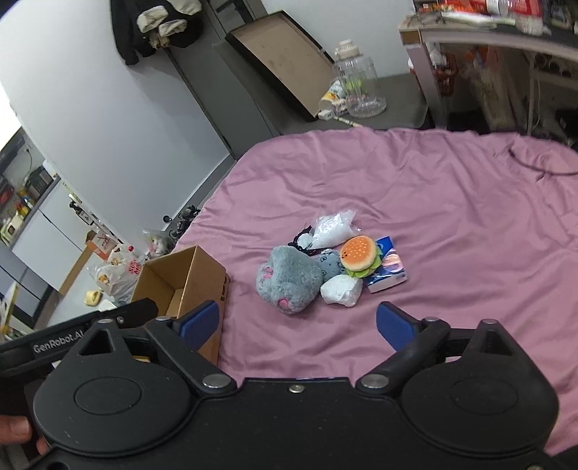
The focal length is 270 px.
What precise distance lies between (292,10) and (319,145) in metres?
0.70

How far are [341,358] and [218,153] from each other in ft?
5.45

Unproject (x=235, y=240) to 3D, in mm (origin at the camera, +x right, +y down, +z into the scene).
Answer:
(-118, 3, 518)

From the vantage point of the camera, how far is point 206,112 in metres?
1.51

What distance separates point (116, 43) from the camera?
893 millimetres

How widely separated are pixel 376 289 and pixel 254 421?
0.970ft

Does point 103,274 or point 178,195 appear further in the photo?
point 178,195

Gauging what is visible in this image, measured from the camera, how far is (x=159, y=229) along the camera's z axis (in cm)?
143.2

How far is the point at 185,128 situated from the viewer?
4.732 ft

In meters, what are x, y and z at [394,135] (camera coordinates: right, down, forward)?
(0.202, -0.214, 0.506)

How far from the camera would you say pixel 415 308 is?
0.28m

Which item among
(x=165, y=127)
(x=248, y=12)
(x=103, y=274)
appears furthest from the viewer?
(x=165, y=127)

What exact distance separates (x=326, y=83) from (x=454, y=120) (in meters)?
0.47

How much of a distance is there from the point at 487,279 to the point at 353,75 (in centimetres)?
59.1

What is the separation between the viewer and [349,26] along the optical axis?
0.74 meters

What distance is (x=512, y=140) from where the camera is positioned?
355mm

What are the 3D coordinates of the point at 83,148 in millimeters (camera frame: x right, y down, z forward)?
(-1068, -452, 985)

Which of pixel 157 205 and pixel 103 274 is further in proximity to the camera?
pixel 157 205

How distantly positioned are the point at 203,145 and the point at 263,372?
1.57m

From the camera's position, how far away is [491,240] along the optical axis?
29.1 centimetres

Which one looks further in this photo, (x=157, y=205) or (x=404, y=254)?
(x=157, y=205)

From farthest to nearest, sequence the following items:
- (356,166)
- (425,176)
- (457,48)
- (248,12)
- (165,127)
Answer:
(165,127) → (248,12) → (457,48) → (356,166) → (425,176)

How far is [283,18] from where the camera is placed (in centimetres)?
78.1
